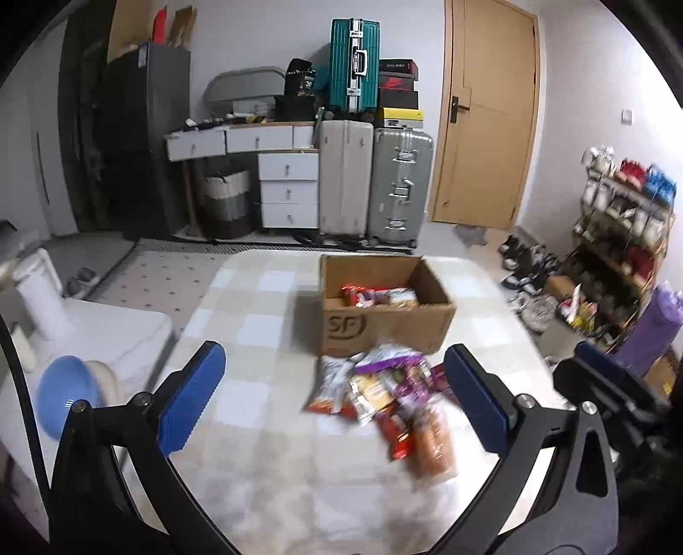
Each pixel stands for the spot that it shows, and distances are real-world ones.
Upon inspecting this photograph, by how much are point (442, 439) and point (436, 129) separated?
2.52 meters

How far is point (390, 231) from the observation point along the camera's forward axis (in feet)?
6.54

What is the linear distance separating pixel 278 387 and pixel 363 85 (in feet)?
6.24

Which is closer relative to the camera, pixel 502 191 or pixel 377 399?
pixel 377 399

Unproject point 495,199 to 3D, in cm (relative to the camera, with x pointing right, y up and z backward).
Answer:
(180.8, 78.6, -245.6)

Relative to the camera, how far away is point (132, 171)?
1519 millimetres

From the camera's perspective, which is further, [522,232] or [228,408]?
[522,232]

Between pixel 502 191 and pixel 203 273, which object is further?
pixel 502 191

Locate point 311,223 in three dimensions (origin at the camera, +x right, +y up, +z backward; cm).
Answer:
(-16.7, 35.5, -199.7)

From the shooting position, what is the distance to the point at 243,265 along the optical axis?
720mm

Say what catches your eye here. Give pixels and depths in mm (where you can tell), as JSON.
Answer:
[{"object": "wooden door", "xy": [487, 111], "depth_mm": 1934}, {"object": "orange packet", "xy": [433, 444], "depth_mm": 299}, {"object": "blue bowl", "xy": [64, 397]}, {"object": "shoe rack", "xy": [615, 255]}, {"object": "checked tablecloth", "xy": [265, 324], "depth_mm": 536}, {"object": "white seat", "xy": [86, 333]}]

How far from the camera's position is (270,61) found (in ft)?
5.04

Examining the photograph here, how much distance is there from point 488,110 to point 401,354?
8.953 ft

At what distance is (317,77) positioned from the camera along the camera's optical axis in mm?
1623

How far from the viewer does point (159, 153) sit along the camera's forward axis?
1.50 meters

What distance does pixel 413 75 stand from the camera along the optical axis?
5.022 feet

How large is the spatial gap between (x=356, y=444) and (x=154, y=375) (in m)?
0.49

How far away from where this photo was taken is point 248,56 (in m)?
1.50
